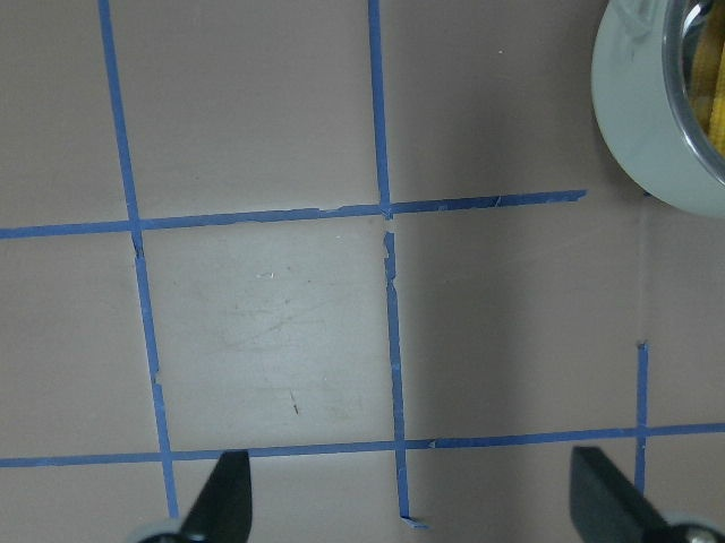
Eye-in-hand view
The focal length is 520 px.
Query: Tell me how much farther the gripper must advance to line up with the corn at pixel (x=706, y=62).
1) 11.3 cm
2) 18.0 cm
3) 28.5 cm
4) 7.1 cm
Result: 3
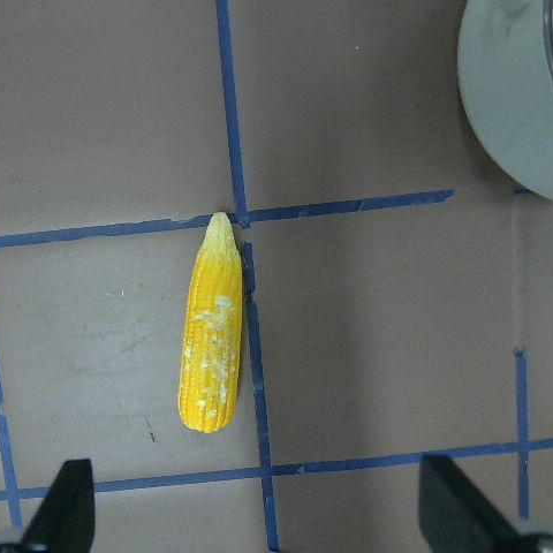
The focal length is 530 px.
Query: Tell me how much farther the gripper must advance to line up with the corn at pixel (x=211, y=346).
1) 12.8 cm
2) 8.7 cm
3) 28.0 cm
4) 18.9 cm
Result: 3
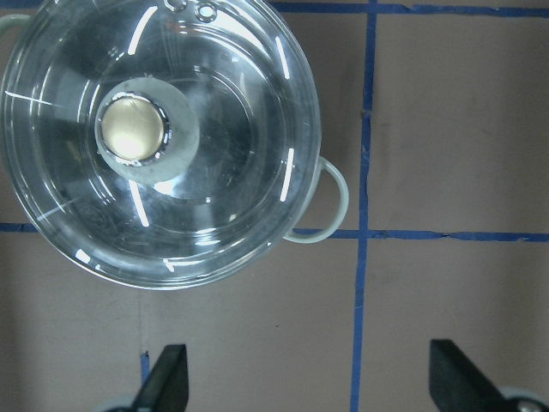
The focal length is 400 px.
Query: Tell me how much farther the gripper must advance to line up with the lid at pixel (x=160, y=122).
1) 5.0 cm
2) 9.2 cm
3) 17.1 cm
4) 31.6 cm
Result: 2
